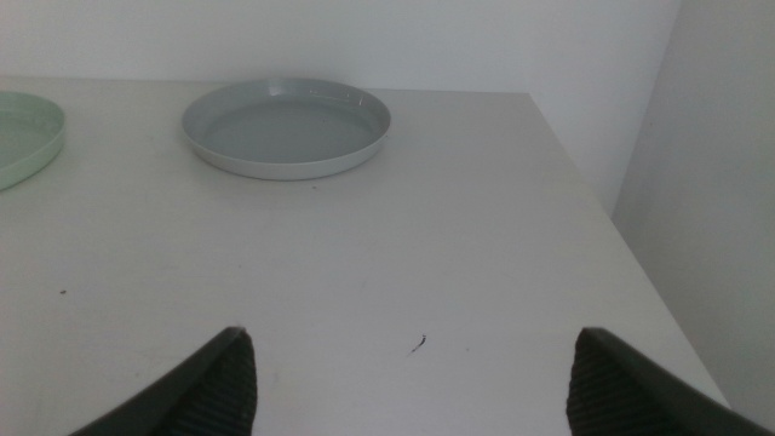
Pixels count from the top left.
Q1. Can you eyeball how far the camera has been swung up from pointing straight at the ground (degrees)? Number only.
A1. 55

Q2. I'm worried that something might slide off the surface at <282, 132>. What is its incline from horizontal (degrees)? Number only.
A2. 1

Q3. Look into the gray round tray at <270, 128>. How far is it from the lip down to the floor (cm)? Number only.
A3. 1.8

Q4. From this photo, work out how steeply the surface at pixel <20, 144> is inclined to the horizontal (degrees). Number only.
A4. 1

